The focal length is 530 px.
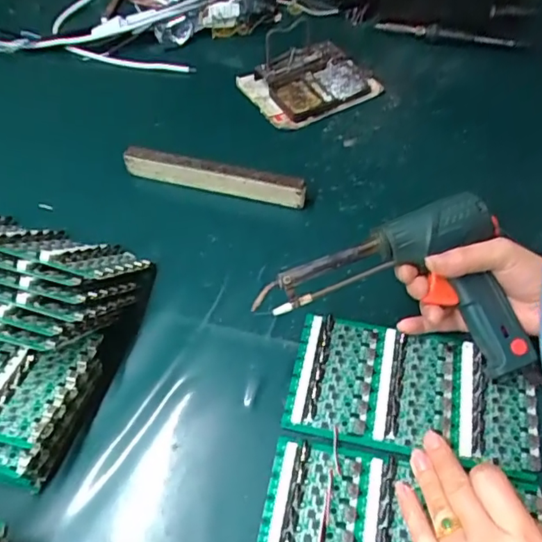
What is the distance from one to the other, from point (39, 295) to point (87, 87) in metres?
0.506

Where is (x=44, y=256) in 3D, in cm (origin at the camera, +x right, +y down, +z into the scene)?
(-18.4, -1.2, 43.4)

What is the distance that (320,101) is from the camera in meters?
0.618

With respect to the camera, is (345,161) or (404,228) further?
(345,161)

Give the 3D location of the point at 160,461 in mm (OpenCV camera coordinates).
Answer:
(-85, 147, 410)

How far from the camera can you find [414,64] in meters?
0.649

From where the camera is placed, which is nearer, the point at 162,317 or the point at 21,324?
the point at 21,324

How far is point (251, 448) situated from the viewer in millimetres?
406

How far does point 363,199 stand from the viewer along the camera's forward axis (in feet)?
1.792

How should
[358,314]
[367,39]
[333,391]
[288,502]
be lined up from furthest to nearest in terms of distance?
1. [367,39]
2. [358,314]
3. [333,391]
4. [288,502]

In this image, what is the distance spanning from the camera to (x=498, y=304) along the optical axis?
0.401m

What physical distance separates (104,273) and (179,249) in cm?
9.9

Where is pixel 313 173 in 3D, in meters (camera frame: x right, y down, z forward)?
(0.045, -0.103, 0.565)

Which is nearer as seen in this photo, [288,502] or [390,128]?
[288,502]

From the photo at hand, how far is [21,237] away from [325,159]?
31.3cm

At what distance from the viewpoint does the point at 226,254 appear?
51.5 centimetres

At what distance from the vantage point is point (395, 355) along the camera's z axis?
437mm

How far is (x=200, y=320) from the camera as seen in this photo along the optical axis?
47.2 centimetres

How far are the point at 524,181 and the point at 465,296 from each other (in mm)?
223

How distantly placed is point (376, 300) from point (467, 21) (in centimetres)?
40.5

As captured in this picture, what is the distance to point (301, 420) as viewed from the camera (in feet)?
1.351

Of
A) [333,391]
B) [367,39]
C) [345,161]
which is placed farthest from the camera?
[367,39]

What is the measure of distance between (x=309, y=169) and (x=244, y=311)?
187 mm
